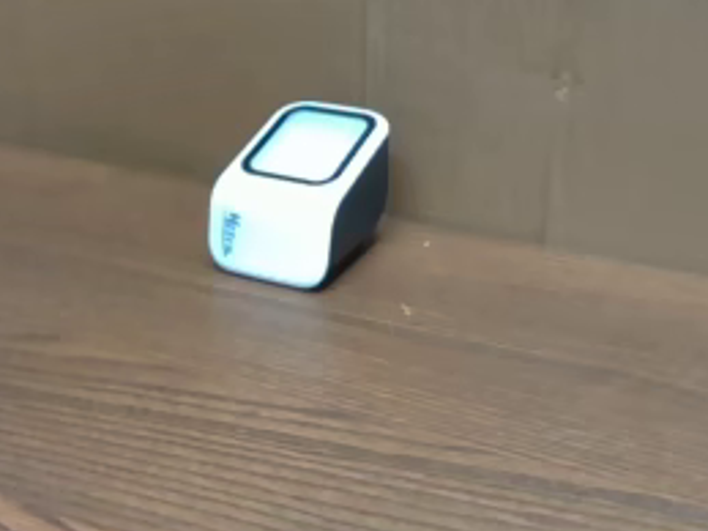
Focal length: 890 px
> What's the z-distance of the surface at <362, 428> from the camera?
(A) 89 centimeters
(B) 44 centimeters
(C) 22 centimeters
(B)
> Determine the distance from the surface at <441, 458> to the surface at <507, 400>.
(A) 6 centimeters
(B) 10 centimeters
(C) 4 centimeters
(A)
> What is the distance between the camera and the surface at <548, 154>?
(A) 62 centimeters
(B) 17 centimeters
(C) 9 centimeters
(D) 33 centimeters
(A)
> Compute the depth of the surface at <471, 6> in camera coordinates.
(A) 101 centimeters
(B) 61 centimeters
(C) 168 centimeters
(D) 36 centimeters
(B)
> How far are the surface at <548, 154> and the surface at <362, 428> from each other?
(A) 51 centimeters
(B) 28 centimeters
(B)
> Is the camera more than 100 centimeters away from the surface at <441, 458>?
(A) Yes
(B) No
(B)
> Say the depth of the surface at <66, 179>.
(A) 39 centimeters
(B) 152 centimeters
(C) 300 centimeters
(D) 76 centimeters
(D)
